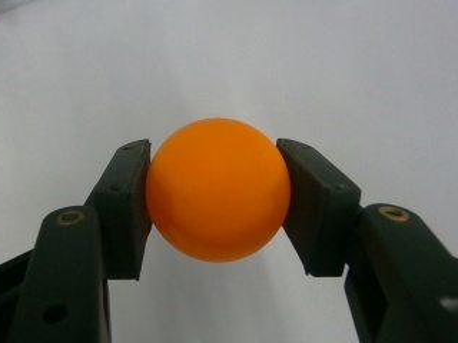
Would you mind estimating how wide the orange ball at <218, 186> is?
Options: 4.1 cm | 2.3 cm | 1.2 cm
4.1 cm
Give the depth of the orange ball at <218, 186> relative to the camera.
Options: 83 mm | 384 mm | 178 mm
83 mm
